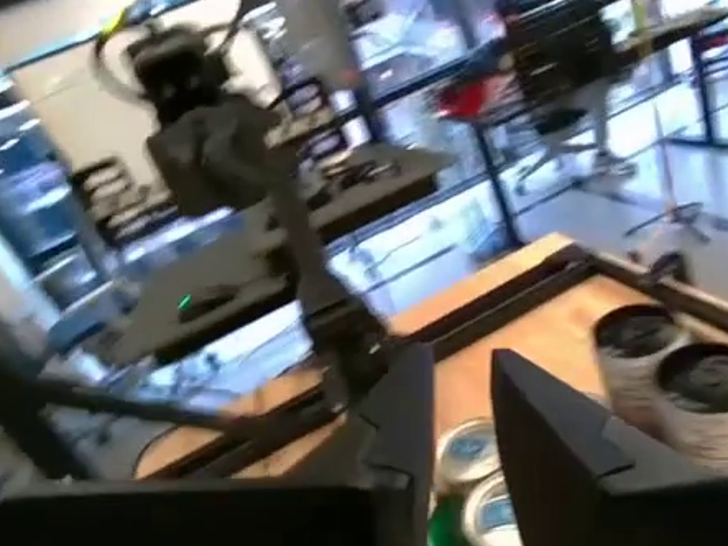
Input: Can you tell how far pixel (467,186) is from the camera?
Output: It's about 3.50 m away.
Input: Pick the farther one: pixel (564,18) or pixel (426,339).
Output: Pixel (564,18) sits farther back.
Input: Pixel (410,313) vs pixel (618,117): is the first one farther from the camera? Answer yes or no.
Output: no
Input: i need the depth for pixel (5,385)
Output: I'd estimate 0.61 m.
